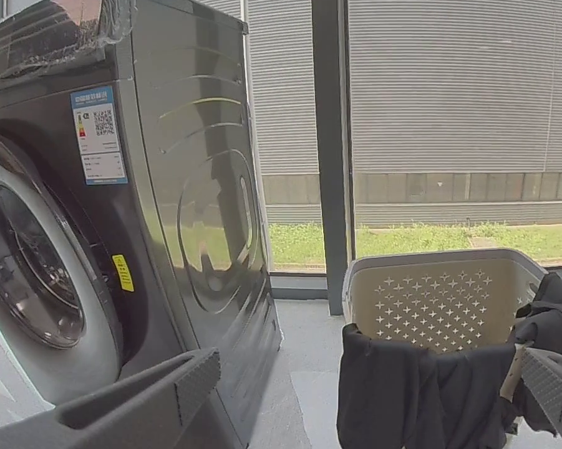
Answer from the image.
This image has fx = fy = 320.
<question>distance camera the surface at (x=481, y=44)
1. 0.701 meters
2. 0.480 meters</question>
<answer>1</answer>
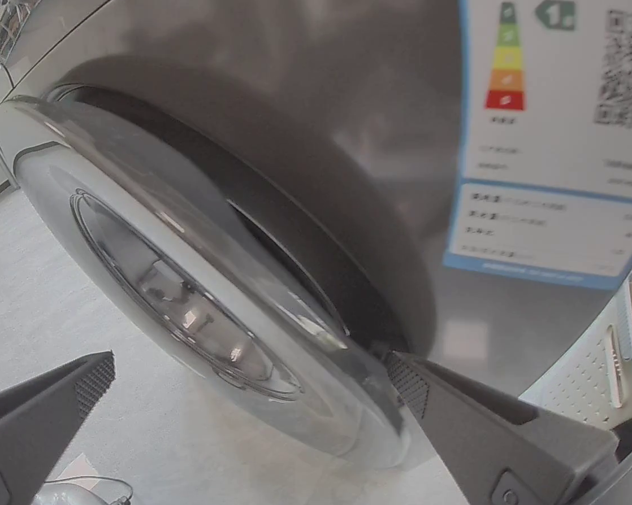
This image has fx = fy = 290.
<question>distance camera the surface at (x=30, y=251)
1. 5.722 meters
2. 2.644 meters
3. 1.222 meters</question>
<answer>3</answer>
